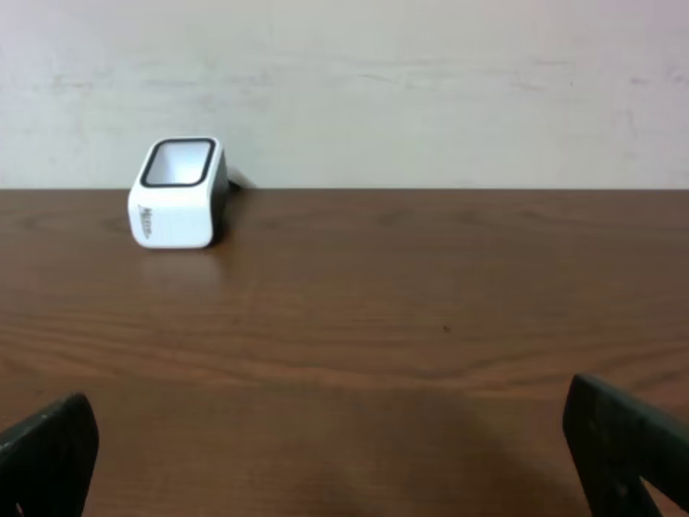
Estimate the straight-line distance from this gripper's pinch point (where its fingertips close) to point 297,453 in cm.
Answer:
20.3

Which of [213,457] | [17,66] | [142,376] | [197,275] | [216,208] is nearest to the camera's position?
[213,457]

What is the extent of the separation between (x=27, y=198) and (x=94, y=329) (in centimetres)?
35.3

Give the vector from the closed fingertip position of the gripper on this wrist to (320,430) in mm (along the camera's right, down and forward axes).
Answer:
(-10, 73, 198)

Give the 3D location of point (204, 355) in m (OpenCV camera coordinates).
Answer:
(-0.107, 0.074, 0.351)

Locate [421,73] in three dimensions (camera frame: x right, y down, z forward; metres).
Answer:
(0.086, -0.208, 0.529)

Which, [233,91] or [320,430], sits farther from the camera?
[233,91]

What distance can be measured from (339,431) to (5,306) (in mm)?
333

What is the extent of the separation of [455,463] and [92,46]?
579 mm

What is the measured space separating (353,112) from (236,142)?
15.3cm

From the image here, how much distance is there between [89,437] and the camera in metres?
0.090

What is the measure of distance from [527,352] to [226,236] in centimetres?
32.5

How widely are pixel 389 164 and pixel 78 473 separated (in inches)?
21.14

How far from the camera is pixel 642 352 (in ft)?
1.139

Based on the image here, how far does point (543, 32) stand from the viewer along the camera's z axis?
501mm

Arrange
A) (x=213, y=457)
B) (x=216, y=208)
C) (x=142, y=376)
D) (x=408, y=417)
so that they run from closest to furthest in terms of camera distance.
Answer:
(x=213, y=457), (x=408, y=417), (x=142, y=376), (x=216, y=208)

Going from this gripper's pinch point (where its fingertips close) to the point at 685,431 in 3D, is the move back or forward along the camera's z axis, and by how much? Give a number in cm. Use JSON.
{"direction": "back", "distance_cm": 2.1}

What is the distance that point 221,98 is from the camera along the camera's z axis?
1.818 feet

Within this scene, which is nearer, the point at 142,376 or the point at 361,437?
the point at 361,437

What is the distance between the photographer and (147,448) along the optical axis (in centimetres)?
28.2

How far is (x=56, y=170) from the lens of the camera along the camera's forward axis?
2.031 feet

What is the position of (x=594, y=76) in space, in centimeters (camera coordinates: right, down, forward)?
(27.4, -19.9, 52.2)

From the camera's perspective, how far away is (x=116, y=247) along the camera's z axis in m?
0.494

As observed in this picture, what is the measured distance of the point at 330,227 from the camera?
1.711 feet

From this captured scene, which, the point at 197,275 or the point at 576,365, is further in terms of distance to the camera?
the point at 197,275

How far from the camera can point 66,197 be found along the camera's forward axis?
61.3 centimetres

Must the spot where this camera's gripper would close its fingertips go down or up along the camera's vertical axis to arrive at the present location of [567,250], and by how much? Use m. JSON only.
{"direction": "up", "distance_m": 0.042}
